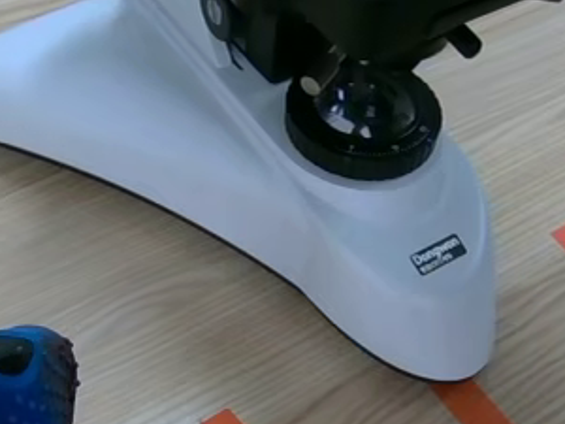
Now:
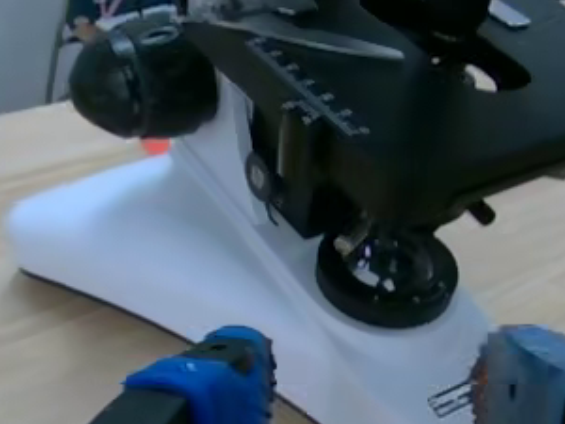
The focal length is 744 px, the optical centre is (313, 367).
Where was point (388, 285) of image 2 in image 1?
[365, 132]
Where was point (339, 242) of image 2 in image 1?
[307, 82]
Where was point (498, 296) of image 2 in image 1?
[486, 143]
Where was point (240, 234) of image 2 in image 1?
[201, 81]
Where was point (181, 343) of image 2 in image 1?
[148, 207]
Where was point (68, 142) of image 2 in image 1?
out of view
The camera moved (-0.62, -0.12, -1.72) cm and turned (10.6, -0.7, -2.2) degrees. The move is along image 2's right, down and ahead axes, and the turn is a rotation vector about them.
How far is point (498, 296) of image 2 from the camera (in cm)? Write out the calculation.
Same point in image 1: (486, 143)
Lens distortion: small
With the camera's turn undone = (486, 143) rotated by (-10.6, 0.7, 2.2) degrees = (495, 293)
Parallax in x = 495 - 498 = -3 px, too small to triangulate
Depth ≈ 45.1 cm
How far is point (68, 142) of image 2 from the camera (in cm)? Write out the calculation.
Same point in image 1: out of view, so can't triangulate
Depth ≈ 50.9 cm
